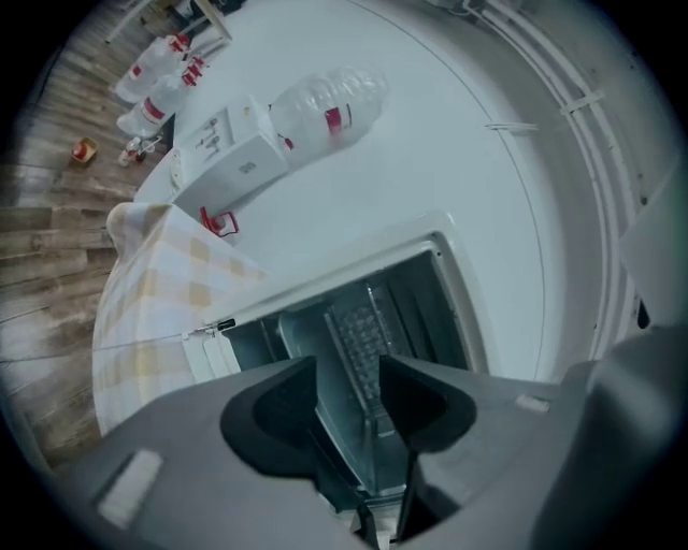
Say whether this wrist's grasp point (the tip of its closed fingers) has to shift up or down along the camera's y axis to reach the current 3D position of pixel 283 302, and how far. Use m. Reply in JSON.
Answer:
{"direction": "up", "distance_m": 0.033}

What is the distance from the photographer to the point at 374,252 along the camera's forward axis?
115 mm

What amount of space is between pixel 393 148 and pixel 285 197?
0.555 meters

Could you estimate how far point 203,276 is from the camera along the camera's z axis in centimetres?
16.9

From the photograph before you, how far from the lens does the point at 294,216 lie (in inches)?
26.42

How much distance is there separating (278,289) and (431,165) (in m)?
0.881

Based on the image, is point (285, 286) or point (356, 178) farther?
point (356, 178)

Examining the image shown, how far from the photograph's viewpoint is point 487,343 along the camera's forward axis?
0.313 feet

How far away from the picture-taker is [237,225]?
0.624 meters

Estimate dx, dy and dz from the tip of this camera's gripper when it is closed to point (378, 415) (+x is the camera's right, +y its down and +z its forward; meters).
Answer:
(0.073, 0.274, 0.201)

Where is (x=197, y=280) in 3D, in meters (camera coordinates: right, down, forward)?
(-0.179, 0.005, 0.157)

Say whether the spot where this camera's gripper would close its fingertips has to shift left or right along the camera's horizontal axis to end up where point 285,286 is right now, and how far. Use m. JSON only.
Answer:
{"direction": "left", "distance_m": 0.054}

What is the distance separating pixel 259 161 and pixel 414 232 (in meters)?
0.685

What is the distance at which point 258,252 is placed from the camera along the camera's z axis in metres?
0.691

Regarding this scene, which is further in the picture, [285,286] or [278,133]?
[278,133]

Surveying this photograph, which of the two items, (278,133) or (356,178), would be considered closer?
(278,133)

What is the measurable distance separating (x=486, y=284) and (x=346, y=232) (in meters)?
0.772

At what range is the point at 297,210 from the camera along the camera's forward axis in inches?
26.29

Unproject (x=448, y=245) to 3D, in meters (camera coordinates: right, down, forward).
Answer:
(0.077, -0.024, 0.107)

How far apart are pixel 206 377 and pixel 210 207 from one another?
805mm

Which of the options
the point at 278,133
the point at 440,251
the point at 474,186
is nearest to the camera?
the point at 440,251

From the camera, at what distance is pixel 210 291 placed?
172 mm

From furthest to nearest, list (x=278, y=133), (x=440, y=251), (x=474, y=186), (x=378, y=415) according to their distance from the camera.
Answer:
(x=474, y=186)
(x=278, y=133)
(x=378, y=415)
(x=440, y=251)

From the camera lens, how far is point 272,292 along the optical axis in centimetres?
12.2

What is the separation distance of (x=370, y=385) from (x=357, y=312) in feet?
0.622

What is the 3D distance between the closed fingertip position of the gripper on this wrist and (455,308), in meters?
0.083

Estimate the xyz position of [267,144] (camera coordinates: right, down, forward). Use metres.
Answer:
(-0.271, -0.465, 0.441)
